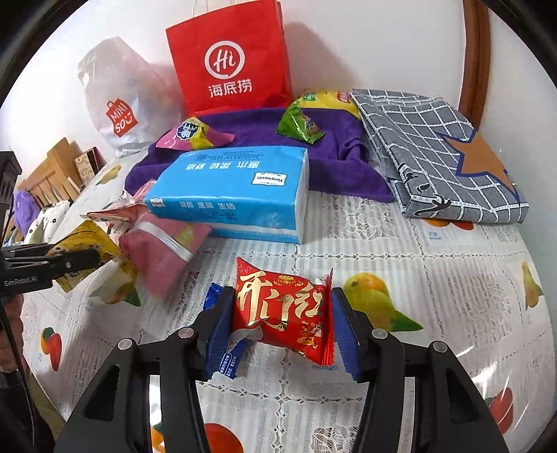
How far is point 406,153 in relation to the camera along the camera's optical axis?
0.698 feet

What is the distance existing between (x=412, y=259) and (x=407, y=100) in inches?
14.35

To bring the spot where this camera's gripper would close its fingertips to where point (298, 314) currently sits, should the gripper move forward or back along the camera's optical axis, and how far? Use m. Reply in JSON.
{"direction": "back", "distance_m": 0.031}

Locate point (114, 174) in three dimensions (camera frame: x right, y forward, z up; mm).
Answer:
(-382, 361, 143)

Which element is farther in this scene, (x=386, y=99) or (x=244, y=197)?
(x=386, y=99)

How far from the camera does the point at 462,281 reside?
0.147 metres

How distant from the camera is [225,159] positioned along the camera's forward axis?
7.61 inches

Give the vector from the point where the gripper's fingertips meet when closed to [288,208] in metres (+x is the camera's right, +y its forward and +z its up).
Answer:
(0.004, 0.027, 0.057)

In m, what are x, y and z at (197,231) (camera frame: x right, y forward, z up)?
(-0.077, 0.184, 0.005)

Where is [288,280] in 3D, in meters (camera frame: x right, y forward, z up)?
(0.003, 0.108, -0.022)

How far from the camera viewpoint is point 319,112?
13.62 inches

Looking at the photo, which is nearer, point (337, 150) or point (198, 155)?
point (198, 155)

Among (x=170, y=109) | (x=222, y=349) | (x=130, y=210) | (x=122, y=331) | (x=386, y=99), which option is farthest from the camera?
(x=170, y=109)

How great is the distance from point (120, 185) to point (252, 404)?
418 mm

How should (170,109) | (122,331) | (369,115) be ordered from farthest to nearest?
1. (170,109)
2. (369,115)
3. (122,331)

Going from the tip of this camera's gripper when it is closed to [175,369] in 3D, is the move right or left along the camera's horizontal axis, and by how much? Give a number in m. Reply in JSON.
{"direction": "left", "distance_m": 0.036}

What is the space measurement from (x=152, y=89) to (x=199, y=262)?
0.421 metres

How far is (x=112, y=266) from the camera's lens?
0.196m

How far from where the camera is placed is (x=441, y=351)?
56 mm

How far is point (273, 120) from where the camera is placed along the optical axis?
0.369 meters

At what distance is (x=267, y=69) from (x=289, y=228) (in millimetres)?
324

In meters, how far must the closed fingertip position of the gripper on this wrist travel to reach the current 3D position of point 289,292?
0.027

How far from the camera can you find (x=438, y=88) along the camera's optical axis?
334 mm

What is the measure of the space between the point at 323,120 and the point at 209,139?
20.5 centimetres

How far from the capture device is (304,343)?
98 millimetres

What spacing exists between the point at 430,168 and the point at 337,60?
35.2 cm
